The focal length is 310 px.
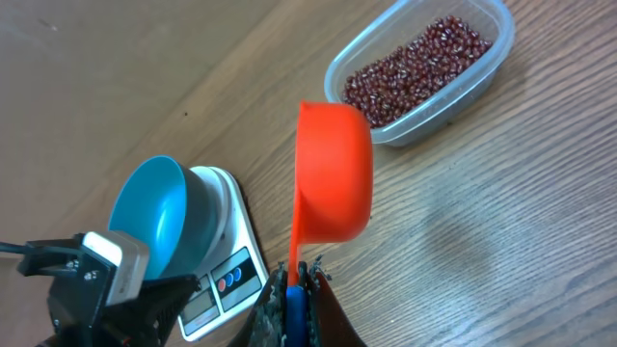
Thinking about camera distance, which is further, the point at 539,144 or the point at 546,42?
the point at 546,42

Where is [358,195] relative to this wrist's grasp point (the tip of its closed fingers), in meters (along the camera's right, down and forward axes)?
(0.016, -0.028, 0.002)

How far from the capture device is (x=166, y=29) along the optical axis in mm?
512

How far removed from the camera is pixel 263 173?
436 millimetres

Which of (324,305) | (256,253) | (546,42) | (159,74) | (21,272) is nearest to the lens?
(324,305)

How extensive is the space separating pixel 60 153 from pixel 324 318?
30.01 inches

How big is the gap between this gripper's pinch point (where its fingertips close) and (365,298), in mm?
238

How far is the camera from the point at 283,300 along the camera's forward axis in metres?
0.073

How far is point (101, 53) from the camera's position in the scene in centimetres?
50.7

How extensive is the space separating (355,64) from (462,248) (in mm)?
206

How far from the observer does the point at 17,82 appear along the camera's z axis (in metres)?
0.499

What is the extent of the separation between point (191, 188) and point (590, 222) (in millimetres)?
369

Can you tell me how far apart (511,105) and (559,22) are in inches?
3.47

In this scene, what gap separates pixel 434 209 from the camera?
298 millimetres

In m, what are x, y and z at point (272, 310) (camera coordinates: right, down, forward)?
(-0.007, 0.030, 0.067)

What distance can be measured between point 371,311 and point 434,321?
5.7 centimetres

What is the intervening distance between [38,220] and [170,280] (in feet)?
2.329

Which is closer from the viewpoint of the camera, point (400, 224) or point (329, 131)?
point (329, 131)

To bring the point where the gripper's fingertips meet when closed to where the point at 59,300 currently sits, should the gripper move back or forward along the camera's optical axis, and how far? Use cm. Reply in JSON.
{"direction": "forward", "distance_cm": 11.5}

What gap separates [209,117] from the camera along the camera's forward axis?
1.808 feet

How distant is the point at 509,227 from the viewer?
10.23 inches

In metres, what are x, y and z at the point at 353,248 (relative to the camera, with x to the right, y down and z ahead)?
(0.050, 0.080, 0.330)

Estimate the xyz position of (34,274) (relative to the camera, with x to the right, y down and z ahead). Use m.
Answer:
(-0.167, 0.063, 0.190)

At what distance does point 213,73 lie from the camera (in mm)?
585

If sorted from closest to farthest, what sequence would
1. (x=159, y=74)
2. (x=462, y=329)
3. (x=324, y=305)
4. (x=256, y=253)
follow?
(x=324, y=305) < (x=462, y=329) < (x=256, y=253) < (x=159, y=74)

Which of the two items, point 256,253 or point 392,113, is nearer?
point 392,113

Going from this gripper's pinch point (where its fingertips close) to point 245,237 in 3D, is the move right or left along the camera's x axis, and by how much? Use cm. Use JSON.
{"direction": "left", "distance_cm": 7.5}
